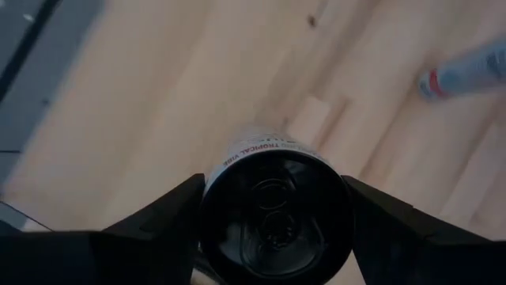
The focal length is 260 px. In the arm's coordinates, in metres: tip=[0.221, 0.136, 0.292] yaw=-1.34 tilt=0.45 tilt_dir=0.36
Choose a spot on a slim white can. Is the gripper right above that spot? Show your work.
Slim white can: pixel (272, 214)
Spot straight below the gripper: (278, 189)
Gap right in the image ≈ -0.002 m
Gap up in the image ≈ -0.008 m
Image right, in the arm's axes = (cos(yaw), sin(yaw)) = (cos(-1.34), sin(-1.34)) = (0.229, -0.973)
Image up, in the arm's axes = (-sin(yaw), cos(yaw)) = (0.973, 0.229)
Move = gap right * image right + gap up * image up = -0.002 * (0.229, -0.973) + (-0.008) * (0.973, 0.229) = (-0.008, 0.000) m
New position = tip + move = (0.221, 0.136) + (-0.008, 0.000) = (0.213, 0.136) m
Length of the move = sqrt((-0.008)^2 + 0.000^2) = 0.008 m
Lined up (within 0.02 m)? 0.008 < 0.02, so yes
